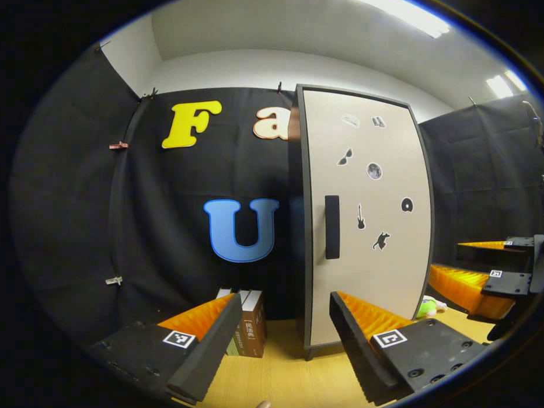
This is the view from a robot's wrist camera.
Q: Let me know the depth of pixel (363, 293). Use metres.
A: 0.402m
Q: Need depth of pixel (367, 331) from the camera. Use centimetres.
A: 7.5cm
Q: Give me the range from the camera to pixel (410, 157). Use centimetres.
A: 42.7cm
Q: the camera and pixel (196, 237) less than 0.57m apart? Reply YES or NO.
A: NO
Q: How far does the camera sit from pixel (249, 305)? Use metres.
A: 0.462m
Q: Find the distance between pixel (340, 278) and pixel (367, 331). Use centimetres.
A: 36.7cm
